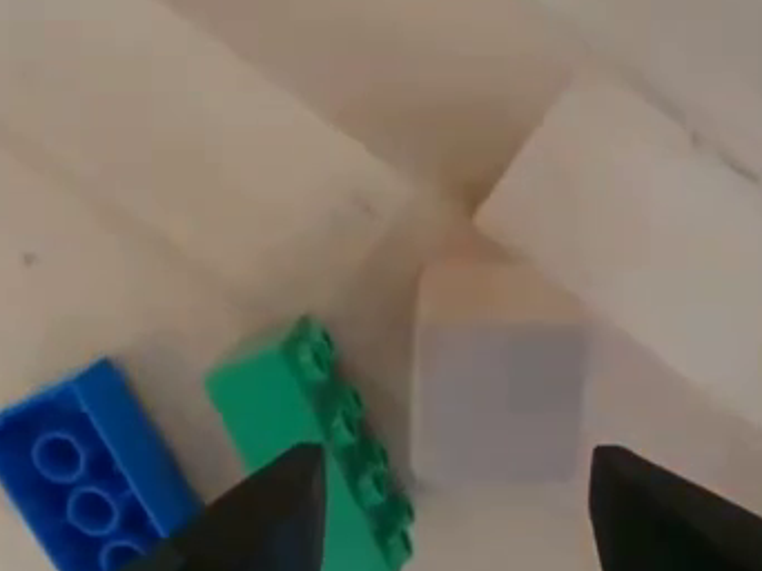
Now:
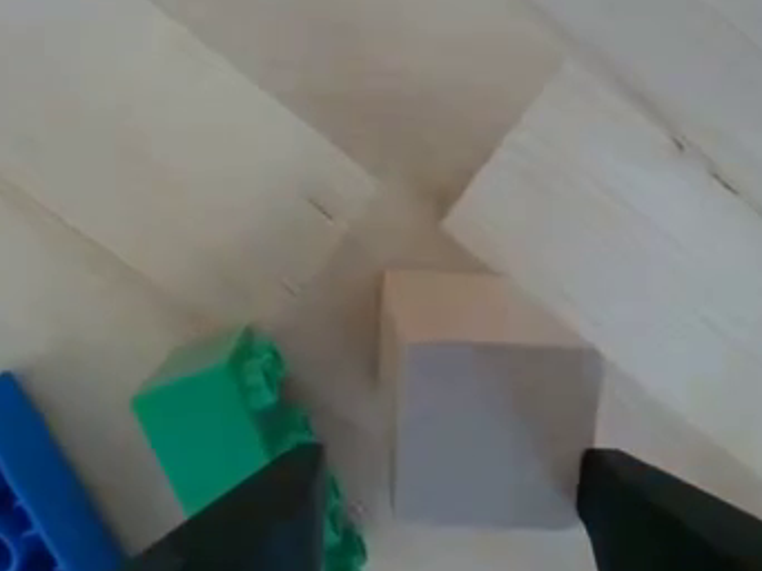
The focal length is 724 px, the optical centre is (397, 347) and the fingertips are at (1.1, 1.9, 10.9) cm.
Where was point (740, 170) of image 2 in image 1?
[756, 159]
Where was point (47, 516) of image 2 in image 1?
[140, 479]
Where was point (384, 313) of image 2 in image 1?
[417, 302]
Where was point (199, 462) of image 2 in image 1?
[260, 432]
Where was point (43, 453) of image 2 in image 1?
[136, 426]
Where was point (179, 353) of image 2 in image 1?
[245, 339]
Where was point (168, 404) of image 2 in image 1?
[234, 383]
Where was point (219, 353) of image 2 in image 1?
[275, 339]
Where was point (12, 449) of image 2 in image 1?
[111, 423]
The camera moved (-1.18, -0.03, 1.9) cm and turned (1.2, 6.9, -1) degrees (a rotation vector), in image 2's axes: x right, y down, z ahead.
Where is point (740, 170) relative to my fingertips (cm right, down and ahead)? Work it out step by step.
In image 1: (756, 159)
Lens distortion: small
Without the rotation = (756, 159) rotated by (-1.2, -6.9, 1) degrees = (654, 189)
Disparity in x = 654 − 740 = -86 px
Pixels from centre = 654 − 397 = 257 px
Depth = (focal length × move right − pixels from centre × move ahead) / disparity = (724 × (-1.18) − 257 × 1.9) / (-86) = (-854.32 − 488.3) / (-86) = -1342.62 / (-86) = 15.6 cm
Right of the camera = (x − centre x) × depth / focal length = (740 − 397) × 15.6 / 724 = 7.4 cm
Down from the camera = (y − centre y) × depth / focal length = (170 − 347) × 15.6 / 724 = -3.8 cm
From the fingertips = (right, down, depth) − fingertips = (7.4, -3.8, 15.6) − (1.1, 1.9, 10.9) = (6.3, -5.7, 4.7) cm
Between the fingers? no
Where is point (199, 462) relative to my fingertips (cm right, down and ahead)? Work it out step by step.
In image 1: (260, 432)
Lens distortion: small
Without the rotation = (260, 432) rotated by (-1.2, -6.9, 1) degrees = (165, 447)
Disparity in x = 165 − 199 = -34 px
Pixels from centre = 165 − 397 = -232 px
Depth = (focal length × move right − pixels from centre × move ahead) / disparity = (724 × (-1.18) − (-232) × 1.9) / (-34) = (-854.32 − (-440.8)) / (-34) = -413.52 / (-34) = 12.2 cm
Right of the camera = (x − centre x) × depth / focal length = (199 − 397) × 12.2 / 724 = -3.3 cm
Down from the camera = (y − centre y) × depth / focal length = (462 − 347) × 12.2 / 724 = 1.9 cm
From the fingertips = (right, down, depth) − fingertips = (-3.3, 1.9, 12.2) − (1.1, 1.9, 10.9) = (-4.4, 0.0, 1.3) cm
Between the fingers? maybe
